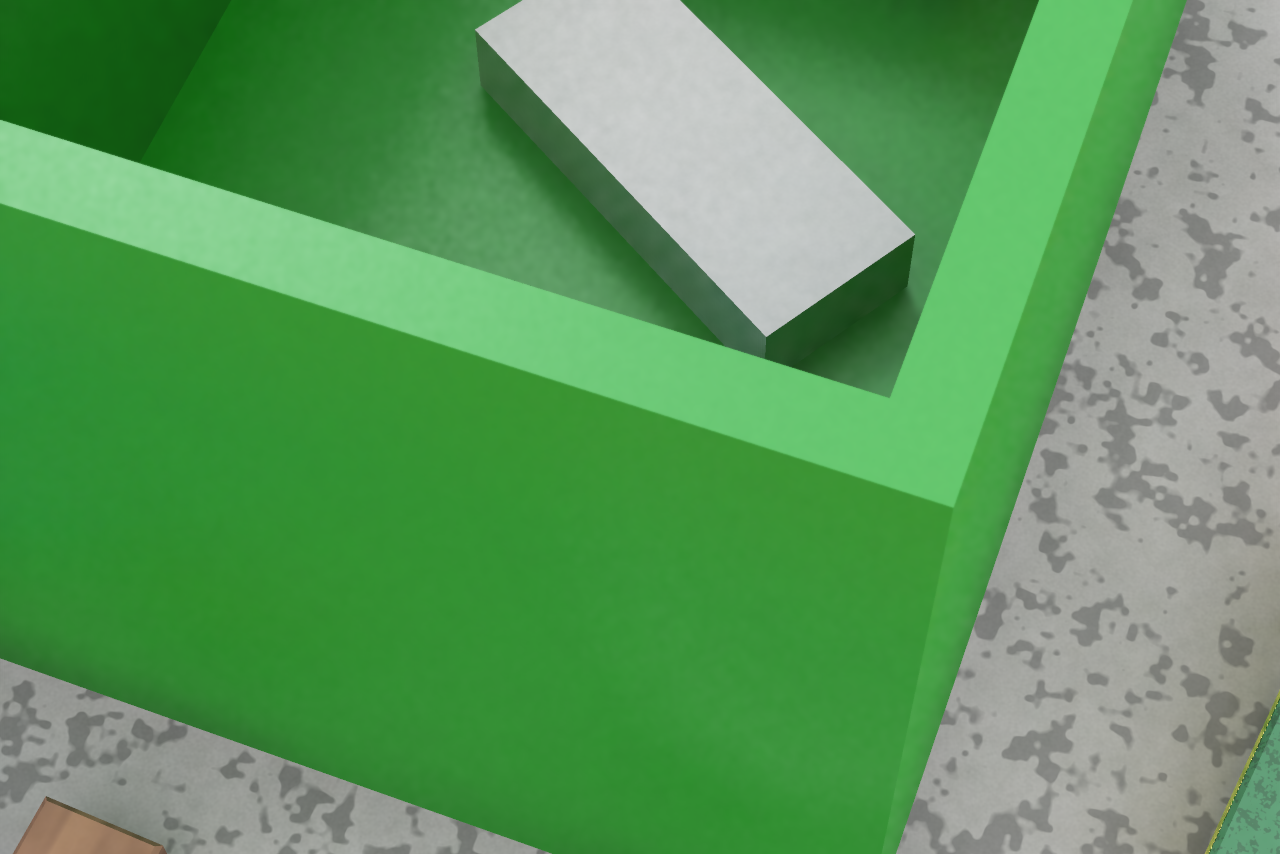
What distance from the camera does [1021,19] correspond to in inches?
21.53

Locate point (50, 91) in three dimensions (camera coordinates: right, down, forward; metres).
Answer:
(-0.108, -0.062, 0.481)

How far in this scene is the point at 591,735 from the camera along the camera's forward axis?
406 mm

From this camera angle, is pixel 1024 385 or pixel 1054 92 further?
pixel 1024 385

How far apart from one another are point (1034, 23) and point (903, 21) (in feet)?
0.696

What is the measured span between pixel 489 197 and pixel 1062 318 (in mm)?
137

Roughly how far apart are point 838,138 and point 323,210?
105mm

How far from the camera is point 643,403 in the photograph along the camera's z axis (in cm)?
31.0

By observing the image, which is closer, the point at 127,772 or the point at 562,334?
the point at 562,334

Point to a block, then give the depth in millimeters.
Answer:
[698, 169], 507 millimeters

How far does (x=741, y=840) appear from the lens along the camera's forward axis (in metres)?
0.421

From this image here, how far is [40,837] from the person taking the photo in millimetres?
448

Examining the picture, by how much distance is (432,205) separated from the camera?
0.525m

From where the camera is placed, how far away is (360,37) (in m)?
0.546

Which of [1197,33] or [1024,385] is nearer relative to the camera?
[1024,385]

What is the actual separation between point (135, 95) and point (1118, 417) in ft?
0.666

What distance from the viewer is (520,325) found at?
1.035 ft

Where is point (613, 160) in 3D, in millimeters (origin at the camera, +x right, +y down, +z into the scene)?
(-5, -52, 508)
